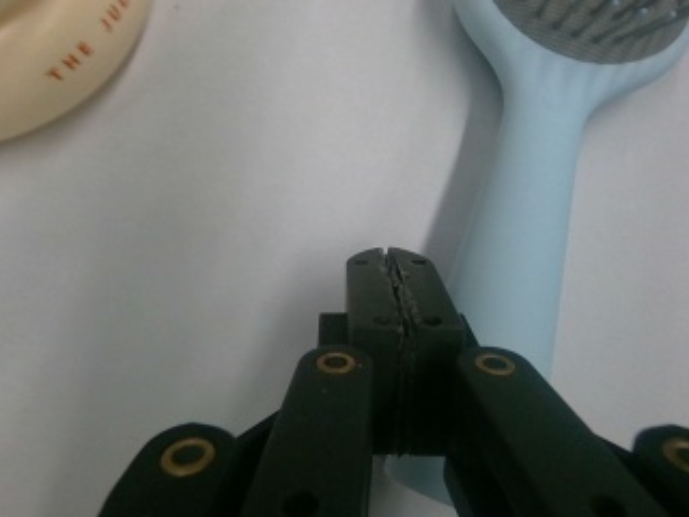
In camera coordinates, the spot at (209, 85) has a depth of 13.0 cm.
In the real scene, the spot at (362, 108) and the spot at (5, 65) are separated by 8.4 cm, point to point.
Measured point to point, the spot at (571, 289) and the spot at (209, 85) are 11.3 cm apart.
